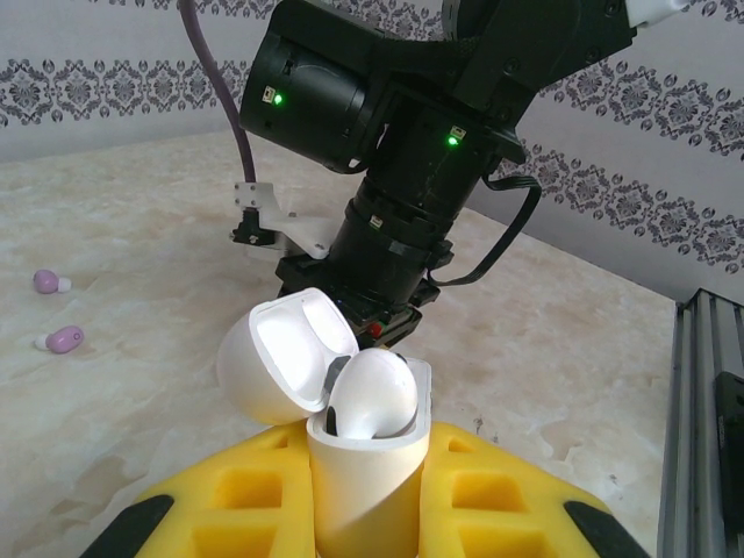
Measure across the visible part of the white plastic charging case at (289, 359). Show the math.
Actual span ≈ 2.1 cm
Endpoints: (245, 315), (327, 397)
Apparent span = √((327 - 245)² + (397 - 315)²) = 116 px
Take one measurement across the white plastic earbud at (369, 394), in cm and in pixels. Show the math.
Actual span ≈ 1.5 cm
Endpoints: (330, 394), (416, 394)
Apparent span = 416 - 330 = 86 px
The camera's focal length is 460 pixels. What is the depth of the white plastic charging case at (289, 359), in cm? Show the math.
Depth = focal length · actual span / apparent span = 460 · 2.1 / 116 = 8.3 cm
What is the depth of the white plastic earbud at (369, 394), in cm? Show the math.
Depth = focal length · actual span / apparent span = 460 · 1.5 / 86 = 8.0 cm
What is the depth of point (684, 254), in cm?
62.1
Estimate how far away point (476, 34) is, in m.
0.189
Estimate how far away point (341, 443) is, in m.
0.072
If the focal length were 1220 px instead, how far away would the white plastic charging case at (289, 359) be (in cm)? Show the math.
Depth = focal length · actual span / apparent span = 1220 · 2.1 / 116 = 22.1 cm
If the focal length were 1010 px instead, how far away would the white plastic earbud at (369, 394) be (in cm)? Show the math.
Depth = focal length · actual span / apparent span = 1010 · 1.5 / 86 = 17.6 cm
